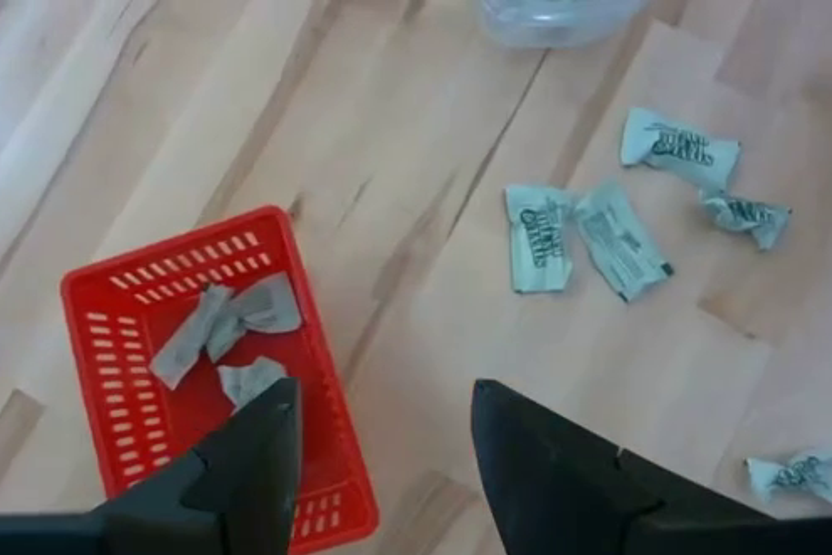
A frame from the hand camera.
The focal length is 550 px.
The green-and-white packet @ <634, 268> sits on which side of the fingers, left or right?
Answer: right
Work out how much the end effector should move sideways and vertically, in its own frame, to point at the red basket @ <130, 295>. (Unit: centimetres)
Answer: left by 12.1 cm; down by 3.6 cm
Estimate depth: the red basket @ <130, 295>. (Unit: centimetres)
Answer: 28.6 cm
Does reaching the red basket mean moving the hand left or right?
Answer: left
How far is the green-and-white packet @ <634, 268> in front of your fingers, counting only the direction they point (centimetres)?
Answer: 18.0 cm
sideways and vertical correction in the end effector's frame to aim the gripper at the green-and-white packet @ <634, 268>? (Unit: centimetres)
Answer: right by 14.5 cm; down by 2.3 cm
